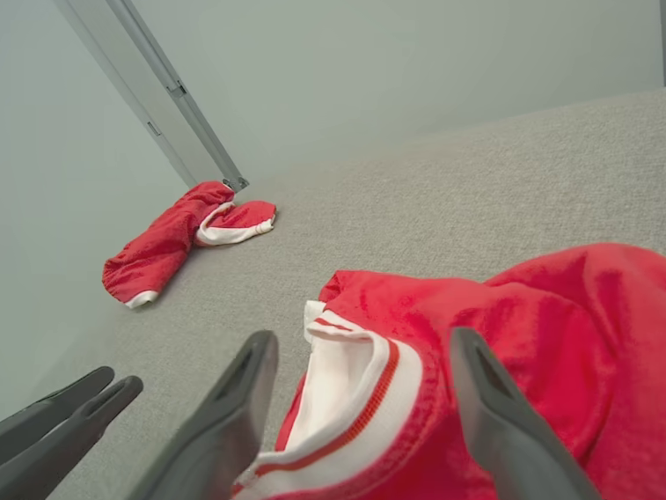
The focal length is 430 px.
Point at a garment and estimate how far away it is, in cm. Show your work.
Position in the image: (205, 222)
Opposite edges: (103, 285), (237, 206)
Apparent size = √((237 − 103)² + (285 − 206)²) = 156 px
Actual size ≈ 16.2 cm
Distance = focal length × actual size ÷ apparent size = 430 × 16.2 ÷ 156 = 44.7 cm
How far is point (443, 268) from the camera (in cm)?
25.5
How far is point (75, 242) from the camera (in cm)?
86.1
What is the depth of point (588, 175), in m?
0.26
